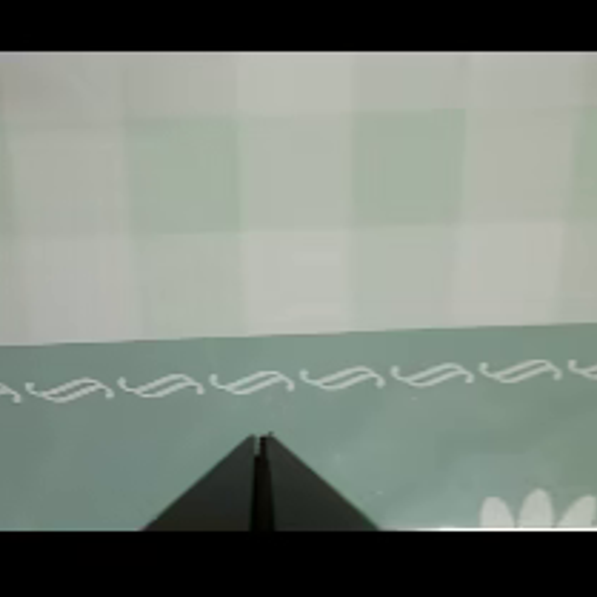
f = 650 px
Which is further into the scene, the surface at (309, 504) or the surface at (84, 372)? Measured from the camera, the farther of the surface at (309, 504) and the surface at (84, 372) is the surface at (84, 372).
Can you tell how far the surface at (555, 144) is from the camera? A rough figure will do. The z-distance from the camera to the surface at (555, 144) is 26 cm.
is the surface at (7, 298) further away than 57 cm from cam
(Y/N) N
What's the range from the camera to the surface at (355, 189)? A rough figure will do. Looking through the camera, the surface at (355, 189) is about 25 cm away.
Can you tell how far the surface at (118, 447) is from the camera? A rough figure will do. The range from the camera to the surface at (118, 447) is 26 cm.
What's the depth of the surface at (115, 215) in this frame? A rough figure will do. Relative to the camera, the surface at (115, 215) sits at a depth of 24 cm.
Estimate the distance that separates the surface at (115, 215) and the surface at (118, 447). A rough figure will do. The real-world distance between the surface at (115, 215) and the surface at (118, 447) is approximately 9 cm.
